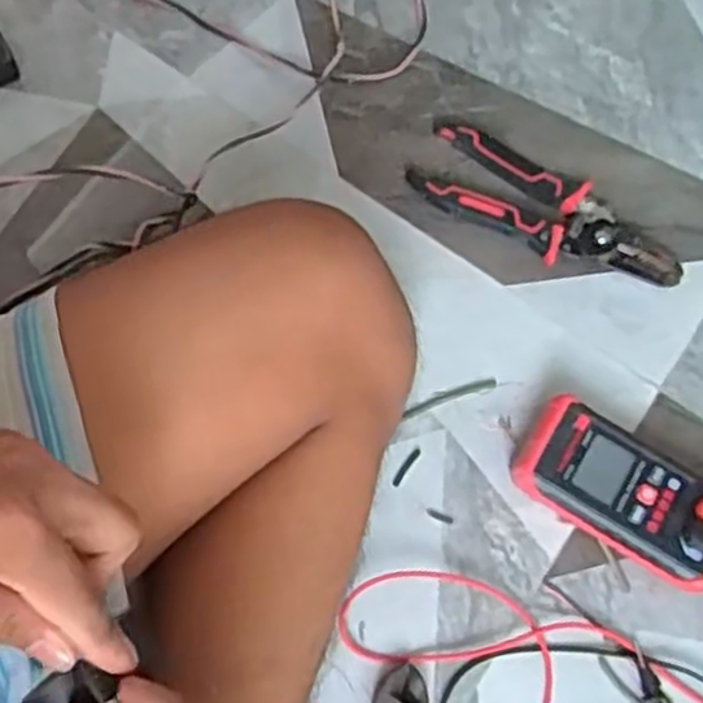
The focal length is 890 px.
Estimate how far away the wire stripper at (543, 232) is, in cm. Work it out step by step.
Endpoints: (437, 135), (680, 262)
Real size ≈ 17.3 cm
Size in pixels = √((680 - 437)² + (262 - 135)²) = 274 px
Depth = focal length × real size / size in pixels = 890 × 17.3 / 274 = 56.2 cm
